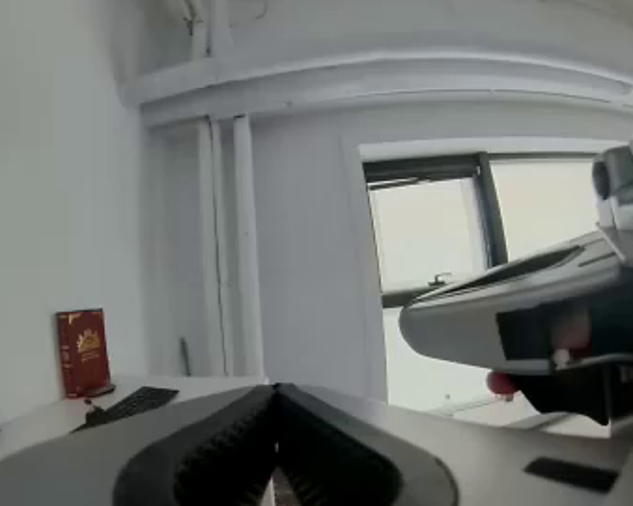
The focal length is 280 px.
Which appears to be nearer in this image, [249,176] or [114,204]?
[114,204]

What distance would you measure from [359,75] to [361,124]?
35.6 cm

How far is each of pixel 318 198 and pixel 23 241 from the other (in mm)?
1359

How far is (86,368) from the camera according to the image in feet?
2.328

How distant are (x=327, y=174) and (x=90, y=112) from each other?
1241 millimetres

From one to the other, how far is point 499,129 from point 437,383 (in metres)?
1.727

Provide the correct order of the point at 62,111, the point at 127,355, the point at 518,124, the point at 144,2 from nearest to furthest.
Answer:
1. the point at 62,111
2. the point at 127,355
3. the point at 144,2
4. the point at 518,124

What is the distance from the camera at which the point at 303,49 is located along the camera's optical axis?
1.117m

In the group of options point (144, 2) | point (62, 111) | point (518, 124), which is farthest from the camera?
point (518, 124)

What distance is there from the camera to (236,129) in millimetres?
1418

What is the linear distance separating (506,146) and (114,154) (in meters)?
2.461

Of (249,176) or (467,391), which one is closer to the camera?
(249,176)

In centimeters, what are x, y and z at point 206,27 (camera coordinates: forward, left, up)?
(139.6, 64.9, 145.0)

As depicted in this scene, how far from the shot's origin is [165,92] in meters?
1.133

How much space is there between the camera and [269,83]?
4.259 ft

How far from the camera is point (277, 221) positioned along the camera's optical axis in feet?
5.032

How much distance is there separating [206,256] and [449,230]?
5.203 ft

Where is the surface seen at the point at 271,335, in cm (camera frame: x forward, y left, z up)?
(146.6, 23.1, -44.2)

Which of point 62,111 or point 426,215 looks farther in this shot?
point 426,215

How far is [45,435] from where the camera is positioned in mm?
409

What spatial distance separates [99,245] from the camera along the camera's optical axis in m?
0.922

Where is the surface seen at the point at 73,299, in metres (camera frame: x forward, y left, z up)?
(0.751, 0.826, -0.174)

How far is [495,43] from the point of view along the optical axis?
1.240 meters
